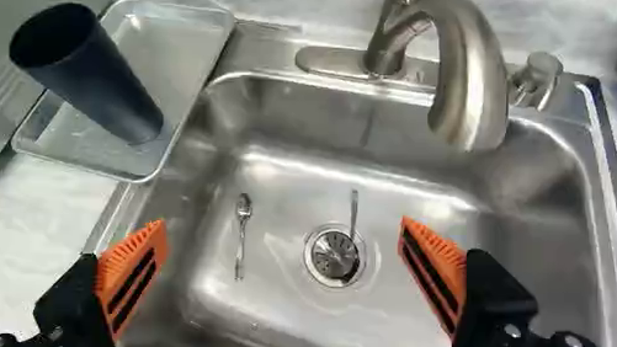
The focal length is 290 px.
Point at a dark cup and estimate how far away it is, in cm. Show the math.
Pixel: (99, 86)
Edge pixels: (71, 104), (116, 45)
Apparent size = √((116 - 71)² + (104 - 45)²) = 74 px
Actual size ≈ 7.8 cm
Depth = focal length × actual size / apparent size = 290 × 7.8 / 74 = 30.6 cm
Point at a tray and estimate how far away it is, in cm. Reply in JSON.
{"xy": [192, 49], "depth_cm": 48.9}
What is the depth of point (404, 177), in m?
0.56
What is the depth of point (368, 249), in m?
0.54
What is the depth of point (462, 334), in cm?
11.7
